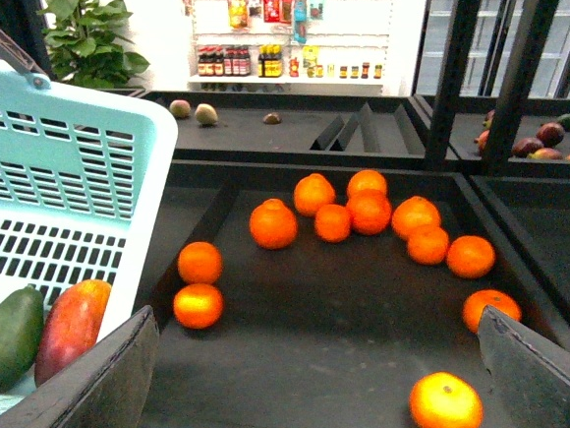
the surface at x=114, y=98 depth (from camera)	14.2 in.
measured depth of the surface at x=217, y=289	22.7 in.
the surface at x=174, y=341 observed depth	20.3 in.
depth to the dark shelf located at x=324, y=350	22.9 in.
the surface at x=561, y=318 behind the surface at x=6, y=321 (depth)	8.0 in.
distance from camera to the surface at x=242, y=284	25.6 in.
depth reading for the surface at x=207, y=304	22.0 in.
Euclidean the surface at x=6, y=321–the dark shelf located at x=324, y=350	16.0 in.
